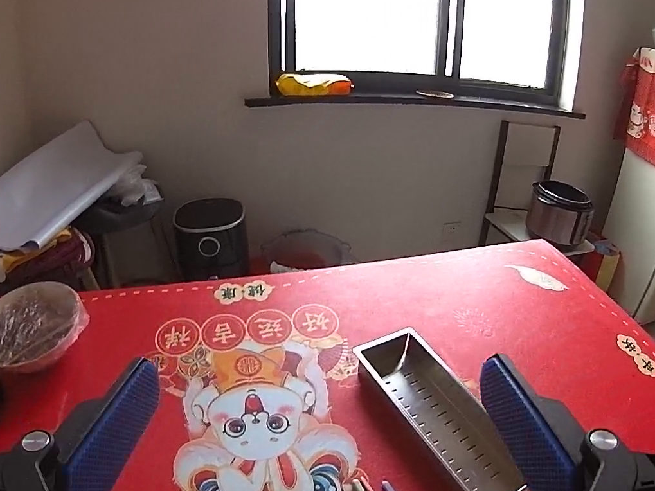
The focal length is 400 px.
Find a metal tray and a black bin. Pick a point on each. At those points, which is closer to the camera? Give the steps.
Metal tray: at (439, 407), depth ≈ 46.6 cm
Black bin: at (210, 230), depth ≈ 114.7 cm
Depths: 46.6 < 114.7
Answer: metal tray
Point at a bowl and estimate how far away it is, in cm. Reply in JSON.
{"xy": [31, 326], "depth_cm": 47.3}
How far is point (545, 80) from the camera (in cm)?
157.6
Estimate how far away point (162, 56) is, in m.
1.092
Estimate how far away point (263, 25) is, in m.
1.122
